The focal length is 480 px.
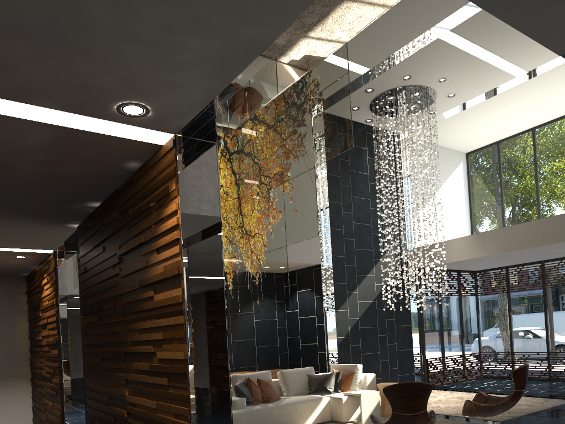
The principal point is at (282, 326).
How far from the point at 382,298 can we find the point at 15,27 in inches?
359

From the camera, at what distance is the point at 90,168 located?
3.67 metres

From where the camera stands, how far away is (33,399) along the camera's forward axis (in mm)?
8754

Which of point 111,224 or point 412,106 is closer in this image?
point 111,224

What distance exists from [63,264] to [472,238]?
786 centimetres

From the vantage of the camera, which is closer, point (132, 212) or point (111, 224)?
point (132, 212)

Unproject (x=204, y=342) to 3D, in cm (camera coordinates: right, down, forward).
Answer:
(-53, 11, 320)

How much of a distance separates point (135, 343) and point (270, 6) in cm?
273

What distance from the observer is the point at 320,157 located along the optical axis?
12.6 feet

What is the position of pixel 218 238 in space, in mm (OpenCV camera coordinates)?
(-446, -611, 3301)

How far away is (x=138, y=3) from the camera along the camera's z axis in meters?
1.91

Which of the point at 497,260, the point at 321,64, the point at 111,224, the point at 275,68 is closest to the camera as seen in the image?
the point at 275,68

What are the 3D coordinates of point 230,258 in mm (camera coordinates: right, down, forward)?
(-559, -725, 5098)

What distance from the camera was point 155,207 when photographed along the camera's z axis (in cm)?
345

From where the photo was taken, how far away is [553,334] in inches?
432

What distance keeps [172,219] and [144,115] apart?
2.13 ft

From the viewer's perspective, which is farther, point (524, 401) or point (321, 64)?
point (524, 401)

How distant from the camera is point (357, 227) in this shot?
1014 centimetres

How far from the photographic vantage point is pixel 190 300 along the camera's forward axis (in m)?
3.16

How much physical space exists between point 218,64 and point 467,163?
11.8 meters

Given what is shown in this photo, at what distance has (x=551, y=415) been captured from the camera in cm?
706

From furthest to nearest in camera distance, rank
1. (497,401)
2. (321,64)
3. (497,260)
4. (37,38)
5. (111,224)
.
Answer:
(497,260) → (497,401) → (111,224) → (321,64) → (37,38)

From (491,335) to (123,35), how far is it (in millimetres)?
11889
